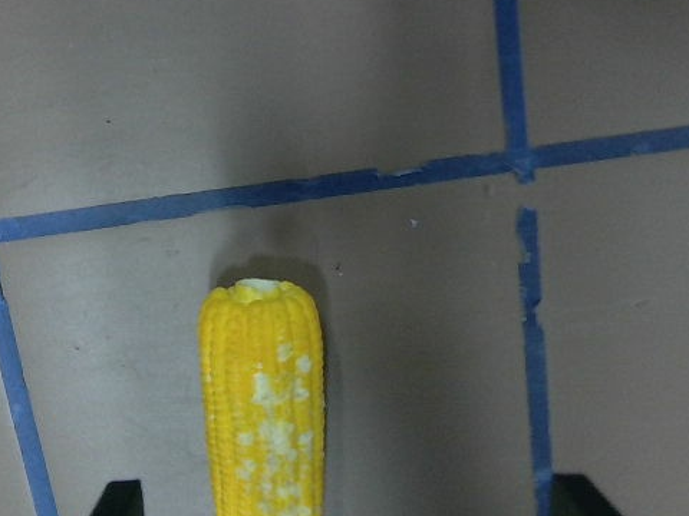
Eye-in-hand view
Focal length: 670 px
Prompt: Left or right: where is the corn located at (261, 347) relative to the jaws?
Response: Left.

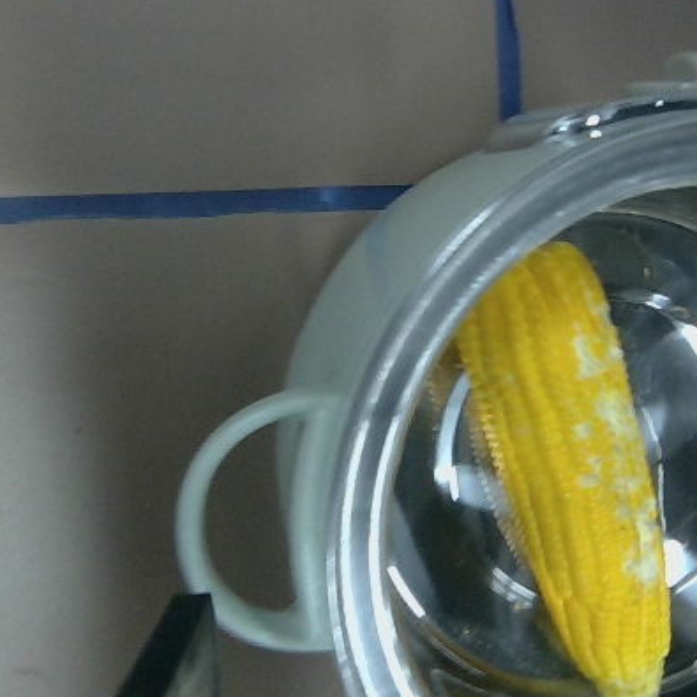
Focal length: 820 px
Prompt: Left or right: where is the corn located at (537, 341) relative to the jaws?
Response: Right.

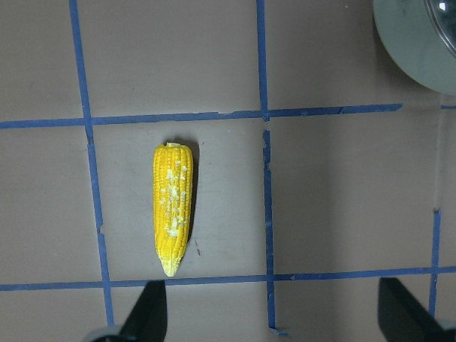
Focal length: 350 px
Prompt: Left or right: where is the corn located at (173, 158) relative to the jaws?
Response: Left.

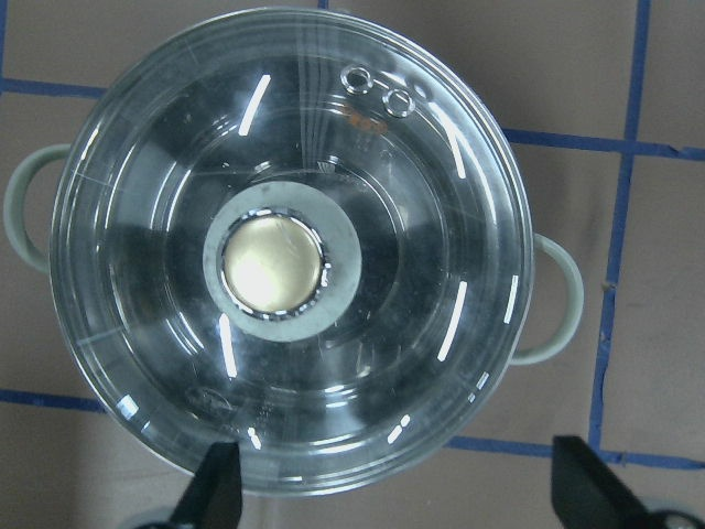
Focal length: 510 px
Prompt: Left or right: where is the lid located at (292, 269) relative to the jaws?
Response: Left.

